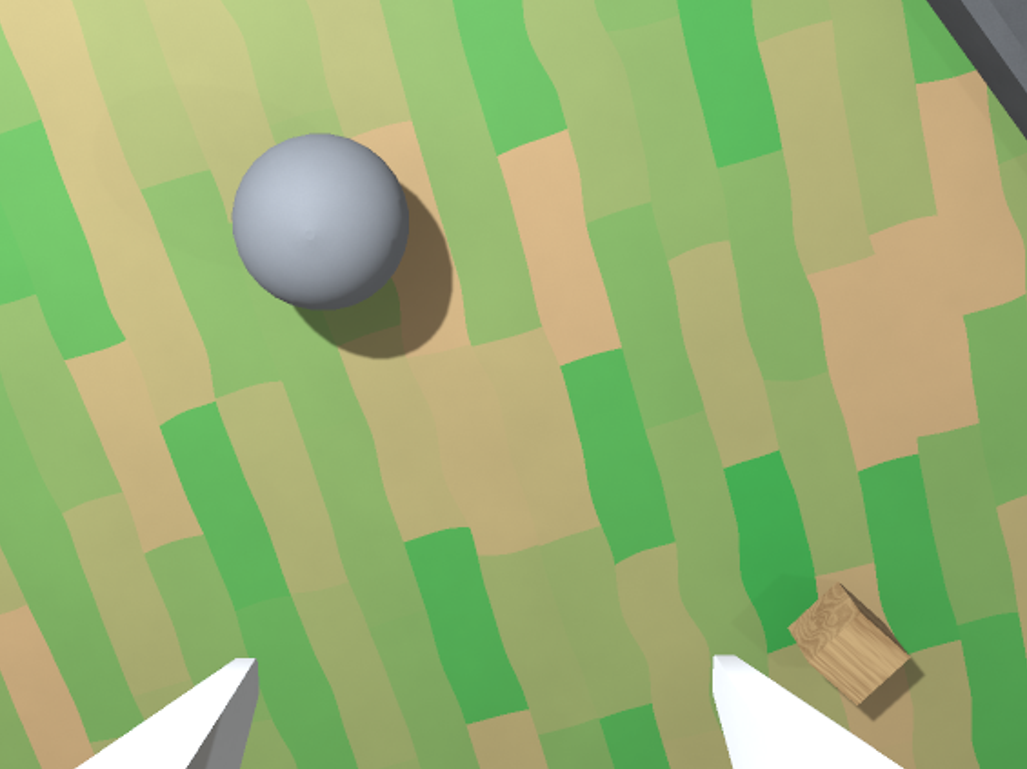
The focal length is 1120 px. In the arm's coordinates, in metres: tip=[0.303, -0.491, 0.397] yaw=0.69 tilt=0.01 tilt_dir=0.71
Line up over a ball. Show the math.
Ball: at (320, 222)
Going straight down, the gripper lands at: (473, 288)
Offset right in the picture ≈ -0.054 m
Offset up in the picture ≈ 0.037 m
Picture right, in the arm's axes = (cos(yaw), sin(yaw)) = (cos(0.69), sin(0.69)) = (0.771, 0.637)
Picture up, in the arm's axes = (-sin(yaw), cos(yaw)) = (-0.637, 0.771)
Move = offset right * picture right + offset up * picture up = -0.054 * (0.771, 0.637) + 0.037 * (-0.637, 0.771) = (-0.065, -0.006) m
New position = tip + move = (0.303, -0.491) + (-0.065, -0.006) = (0.238, -0.497) m
Distance to move = sqrt((-0.065)^2 + (-0.006)^2) = 0.065 m
Lined up before the move (within 0.02 m)? 0.065 >= 0.02, so no
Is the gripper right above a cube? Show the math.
Cube: at (847, 644)
Going straight down, the gripper lands at: (473, 288)
Offset right in the picture ≈ 0.158 m
Offset up in the picture ≈ -0.150 m
Picture right, in the arm's axes = (cos(yaw), sin(yaw)) = (cos(0.69), sin(0.69)) = (0.771, 0.637)
Picture up, in the arm's axes = (-sin(yaw), cos(yaw)) = (-0.637, 0.771)
Move = offset right * picture right + offset up * picture up = 0.158 * (0.771, 0.637) + (-0.150) * (-0.637, 0.771) = (0.217, -0.015) m
New position = tip + move = (0.303, -0.491) + (0.217, -0.015) = (0.520, -0.506) m
Distance to move = sqrt(0.217^2 + (-0.015)^2) = 0.218 m
Lined up (within 0.02 m)? 0.218 >= 0.02, so no
